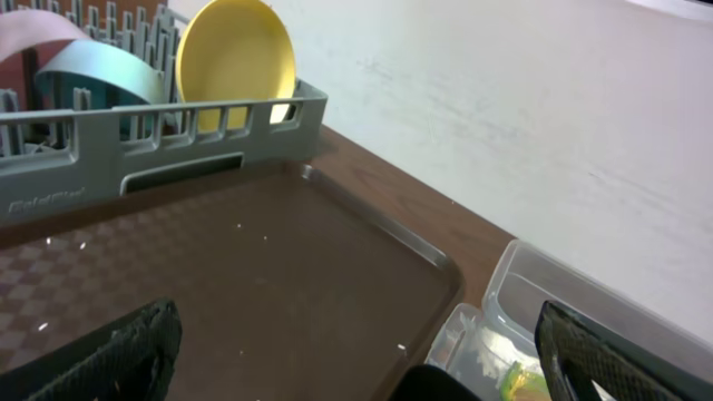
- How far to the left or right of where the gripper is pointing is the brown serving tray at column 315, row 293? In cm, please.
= left by 3.6
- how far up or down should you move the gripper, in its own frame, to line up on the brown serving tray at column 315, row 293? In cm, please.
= down by 14.9
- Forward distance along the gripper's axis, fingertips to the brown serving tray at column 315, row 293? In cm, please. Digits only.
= 19.8
